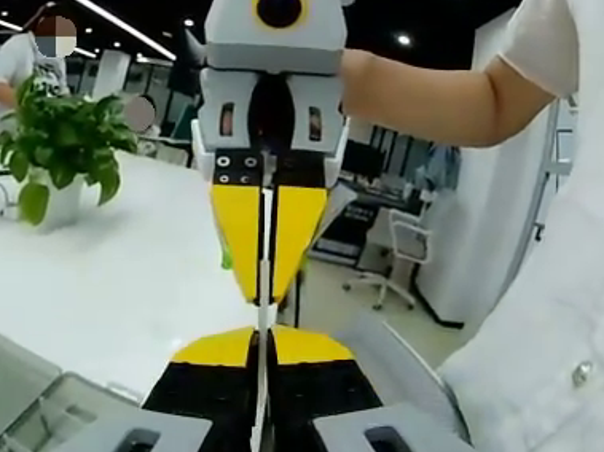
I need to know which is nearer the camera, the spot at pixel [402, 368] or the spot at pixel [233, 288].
the spot at pixel [402, 368]
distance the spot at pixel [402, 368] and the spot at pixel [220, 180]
about 9.2 inches
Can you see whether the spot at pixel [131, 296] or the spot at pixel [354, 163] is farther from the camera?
the spot at pixel [354, 163]
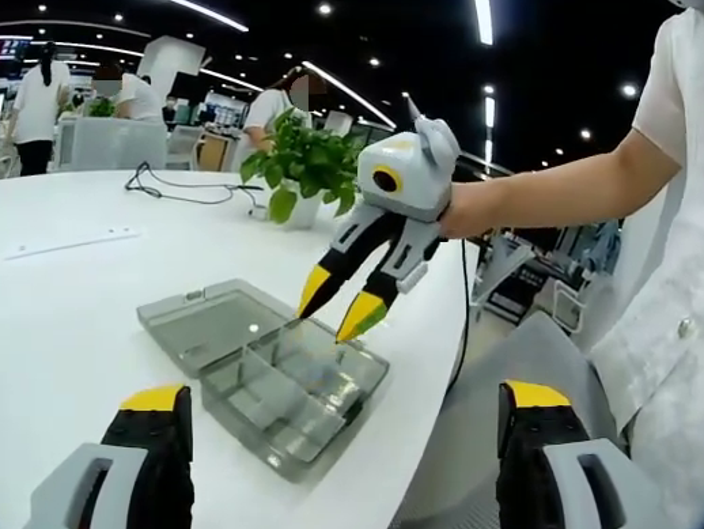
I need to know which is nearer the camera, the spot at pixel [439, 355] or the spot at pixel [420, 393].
the spot at pixel [420, 393]
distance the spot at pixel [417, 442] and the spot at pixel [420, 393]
about 3.2 inches
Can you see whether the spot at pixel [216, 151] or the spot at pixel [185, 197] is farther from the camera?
the spot at pixel [216, 151]
